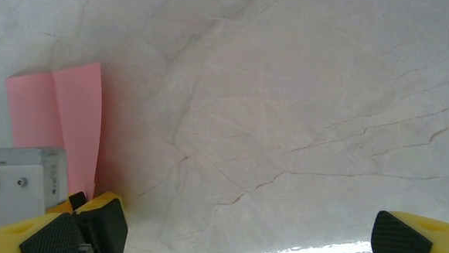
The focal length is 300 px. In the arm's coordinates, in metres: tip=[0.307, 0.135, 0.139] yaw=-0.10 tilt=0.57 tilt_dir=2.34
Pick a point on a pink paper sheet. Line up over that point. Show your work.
Pink paper sheet: pixel (54, 106)
Going straight down, the gripper lands at: (307, 146)
Offset right in the image ≈ -0.265 m
Offset up in the image ≈ 0.021 m
Image right, in the arm's axes = (cos(yaw), sin(yaw)) = (cos(-0.10), sin(-0.10)) = (0.995, -0.100)
Image up, in the arm's axes = (-sin(yaw), cos(yaw)) = (0.100, 0.995)
Move = offset right × image right + offset up × image up = -0.265 × (0.995, -0.100) + 0.021 × (0.100, 0.995) = (-0.262, 0.047) m
Target = tip + move = (0.307, 0.135) + (-0.262, 0.047) = (0.045, 0.182) m
Distance to move = √((-0.262)² + 0.047²) = 0.266 m
Lined up to begin with (within 0.02 m)? 0.266 ≥ 0.02, so no
